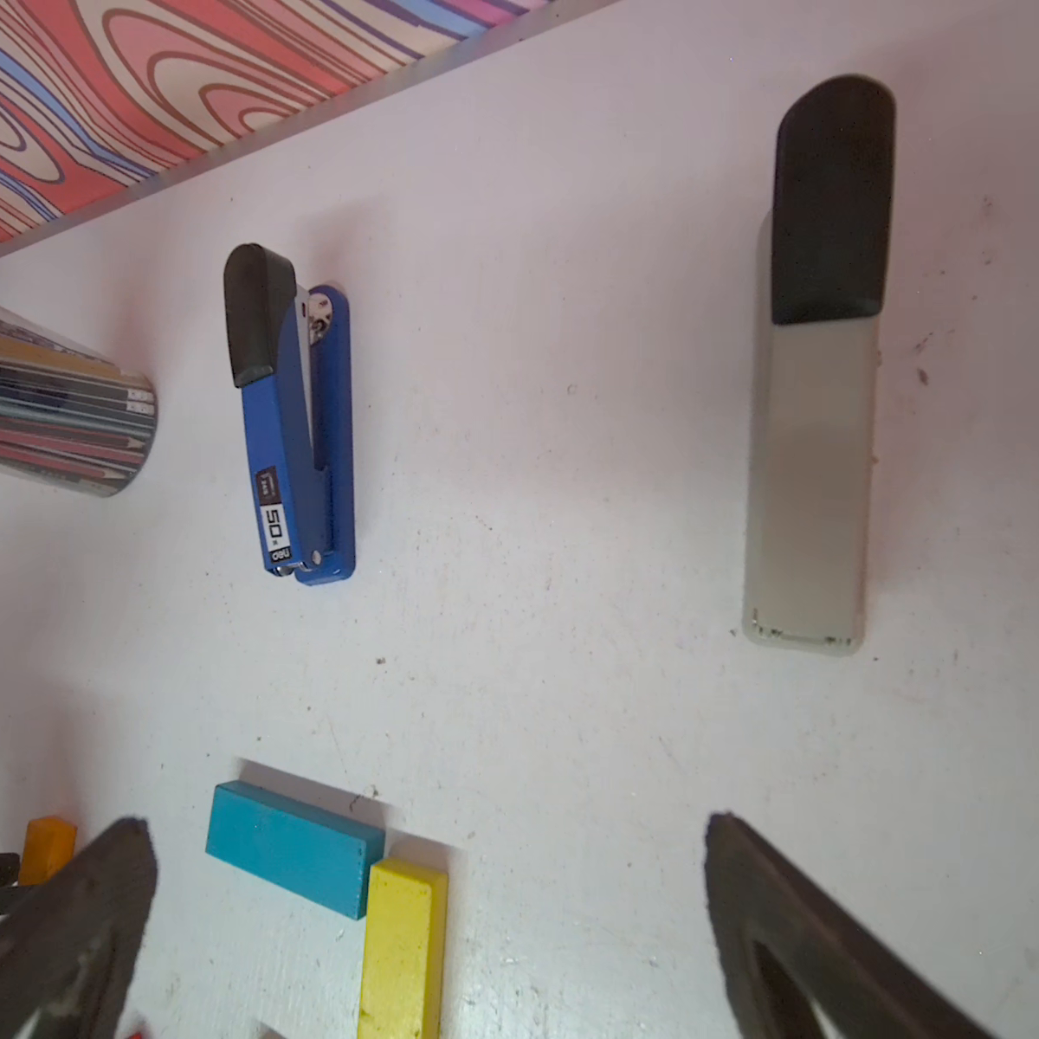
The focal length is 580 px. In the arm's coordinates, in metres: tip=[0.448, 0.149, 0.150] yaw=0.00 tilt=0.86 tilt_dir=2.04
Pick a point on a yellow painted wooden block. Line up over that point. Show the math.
Yellow painted wooden block: at (401, 993)
Going straight down, the gripper lands at: (623, 768)
Gap right in the image ≈ -0.086 m
Gap up in the image ≈ -0.078 m
Image right, in the arm's axes = (cos(yaw), sin(yaw)) = (cos(0.00), sin(0.00)) = (1.000, 0.000)
Image up, in the arm's axes = (-sin(yaw), cos(yaw)) = (0.000, 1.000)
Move = gap right × image right + gap up × image up = -0.086 × (1.000, 0.000) + (-0.078) × (0.000, 1.000) = (-0.086, -0.078) m
Goal = tip + move = (0.448, 0.149) + (-0.086, -0.078) = (0.362, 0.071) m
Length of the move = √((-0.086)² + (-0.078)²) = 0.116 m
Lined up to begin with (within 0.02 m)? 0.116 ≥ 0.02, so no
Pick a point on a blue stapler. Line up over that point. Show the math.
Blue stapler: at (297, 420)
Going straight down, the gripper lands at: (623, 768)
Gap right in the image ≈ -0.133 m
Gap up in the image ≈ 0.141 m
Image right, in the arm's axes = (cos(yaw), sin(yaw)) = (cos(0.00), sin(0.00)) = (1.000, 0.000)
Image up, in the arm's axes = (-sin(yaw), cos(yaw)) = (0.000, 1.000)
Move = gap right × image right + gap up × image up = -0.133 × (1.000, 0.000) + 0.141 × (0.000, 1.000) = (-0.133, 0.141) m
Goal = tip + move = (0.448, 0.149) + (-0.133, 0.141) = (0.315, 0.290) m
Length of the move = √((-0.133)² + 0.141²) = 0.194 m
Lined up to begin with (within 0.02 m)? 0.194 ≥ 0.02, so no
